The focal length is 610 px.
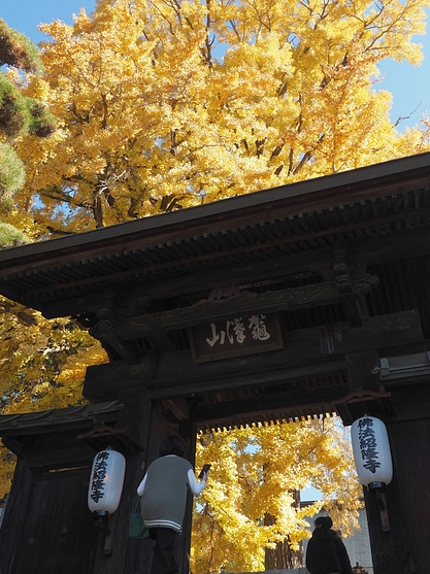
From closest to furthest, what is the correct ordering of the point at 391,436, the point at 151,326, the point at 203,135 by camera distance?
the point at 391,436 < the point at 151,326 < the point at 203,135

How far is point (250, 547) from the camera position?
41.9ft

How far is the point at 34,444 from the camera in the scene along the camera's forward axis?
889 cm

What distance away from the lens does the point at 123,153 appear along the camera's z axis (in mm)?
14299

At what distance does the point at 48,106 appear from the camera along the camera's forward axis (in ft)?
43.6

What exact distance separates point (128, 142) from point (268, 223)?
7.61 meters

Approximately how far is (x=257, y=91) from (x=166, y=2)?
21.6 feet

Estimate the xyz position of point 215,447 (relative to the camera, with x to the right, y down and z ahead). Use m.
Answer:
(0.01, 3.42, 13.34)

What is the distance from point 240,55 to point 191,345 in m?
9.55

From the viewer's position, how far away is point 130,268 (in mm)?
8738

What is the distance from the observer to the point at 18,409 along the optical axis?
41.3 feet

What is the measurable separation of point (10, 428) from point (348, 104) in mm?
10555

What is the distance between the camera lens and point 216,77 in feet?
46.3

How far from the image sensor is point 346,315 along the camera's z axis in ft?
26.8

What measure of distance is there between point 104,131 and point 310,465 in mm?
8702

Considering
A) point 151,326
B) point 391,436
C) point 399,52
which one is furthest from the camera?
point 399,52

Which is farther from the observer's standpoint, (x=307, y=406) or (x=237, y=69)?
(x=237, y=69)

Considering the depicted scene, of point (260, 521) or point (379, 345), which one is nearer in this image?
point (379, 345)

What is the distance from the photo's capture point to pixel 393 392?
7411mm

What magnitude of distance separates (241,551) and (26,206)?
29.0 feet

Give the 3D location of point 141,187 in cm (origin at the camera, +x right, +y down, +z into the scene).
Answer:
(-176, -241, 1458)

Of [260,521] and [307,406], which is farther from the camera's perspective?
[260,521]

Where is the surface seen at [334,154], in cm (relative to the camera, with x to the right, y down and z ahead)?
(279, -310, 1396)
